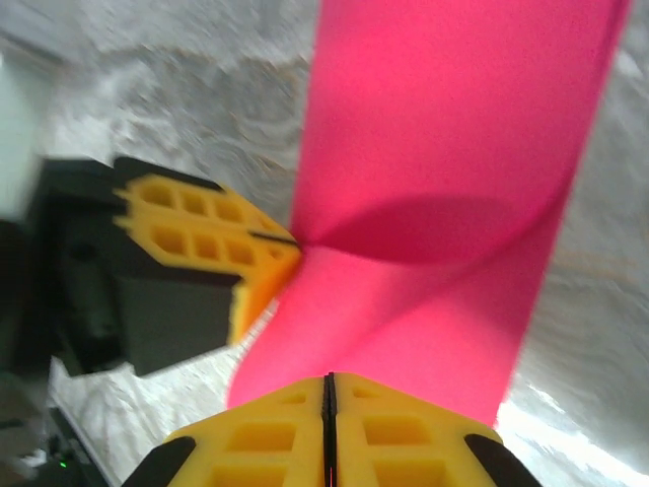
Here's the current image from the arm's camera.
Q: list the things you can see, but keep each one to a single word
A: fabric, grippers, surface
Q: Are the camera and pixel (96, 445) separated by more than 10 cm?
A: yes
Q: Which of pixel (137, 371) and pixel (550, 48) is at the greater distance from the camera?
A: pixel (137, 371)
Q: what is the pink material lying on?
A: it's lying on a grey surface with a marble-like pattern.
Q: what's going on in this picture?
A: a long piece of bright pink material is lying on a grey, marble-looking surface, with a fold or bump across it. a yellow and black gripper is at its left edge, and the yellow fingers of the camera's own gripper show at the bottom.
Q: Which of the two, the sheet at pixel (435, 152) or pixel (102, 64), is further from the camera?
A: pixel (102, 64)
